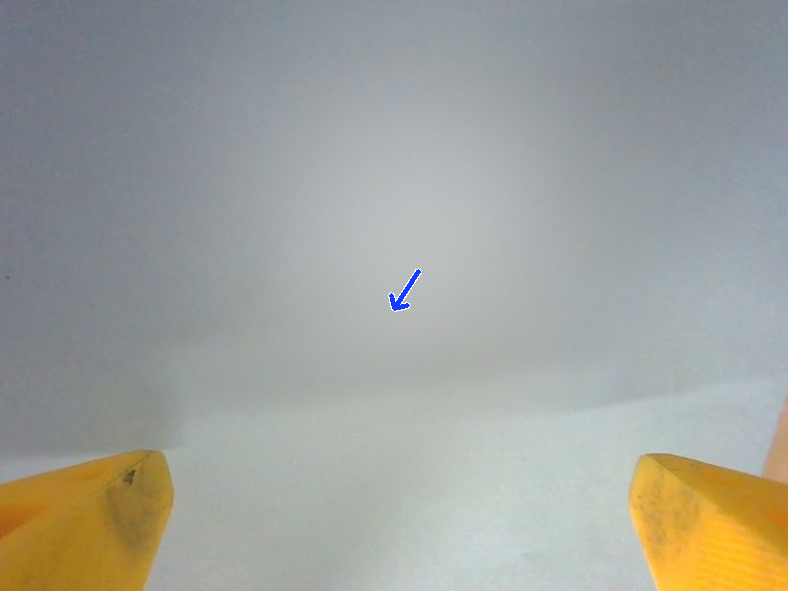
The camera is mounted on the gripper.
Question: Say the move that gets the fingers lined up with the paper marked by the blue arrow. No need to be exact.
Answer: 1 mm left / 23 mm up

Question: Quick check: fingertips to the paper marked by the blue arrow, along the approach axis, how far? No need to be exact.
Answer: approx. 15 mm

